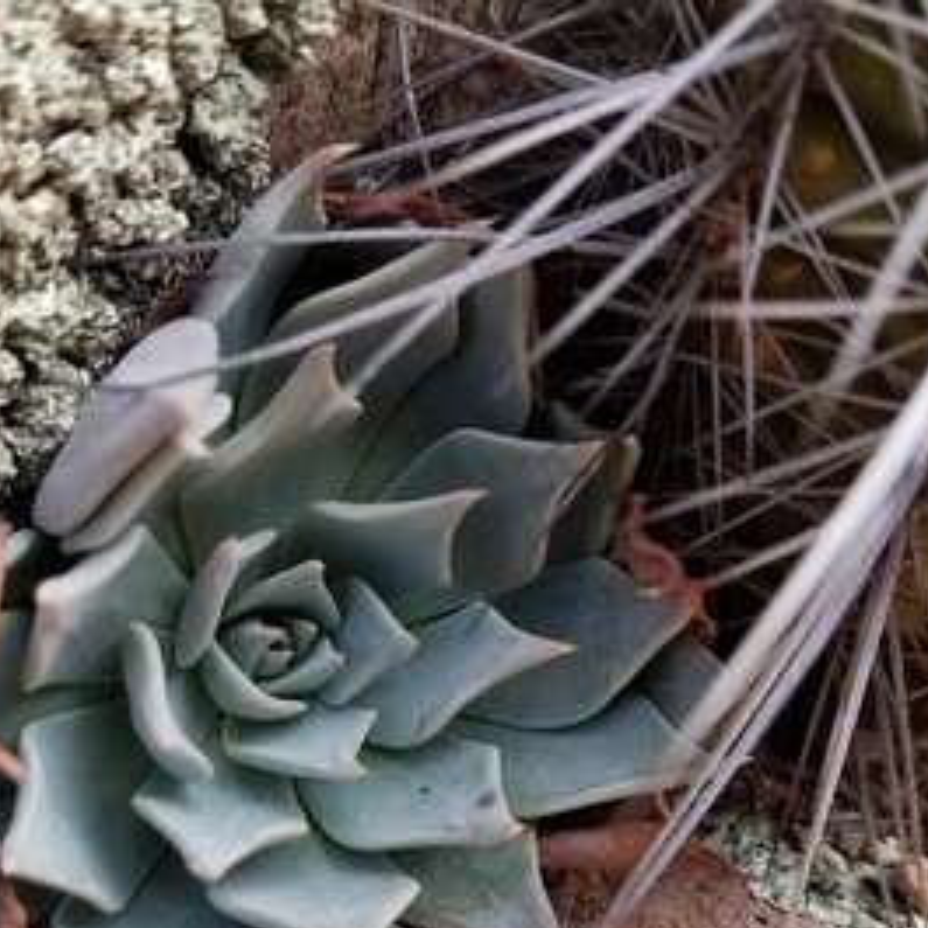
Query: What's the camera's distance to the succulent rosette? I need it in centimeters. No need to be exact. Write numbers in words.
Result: Twenty-six centimetres.
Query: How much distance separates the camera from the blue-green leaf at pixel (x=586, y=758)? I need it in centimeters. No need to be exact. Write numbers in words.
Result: Twenty-six centimetres.
